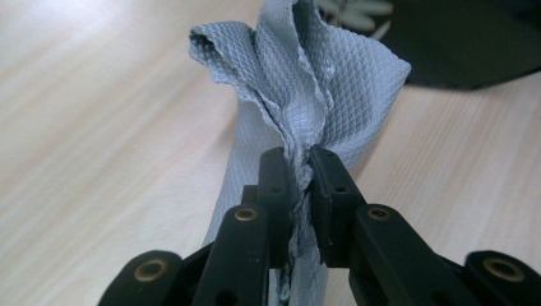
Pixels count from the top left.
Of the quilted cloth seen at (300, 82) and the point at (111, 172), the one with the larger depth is the point at (111, 172).
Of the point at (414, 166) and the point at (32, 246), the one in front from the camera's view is the point at (32, 246).
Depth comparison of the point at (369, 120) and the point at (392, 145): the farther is the point at (392, 145).
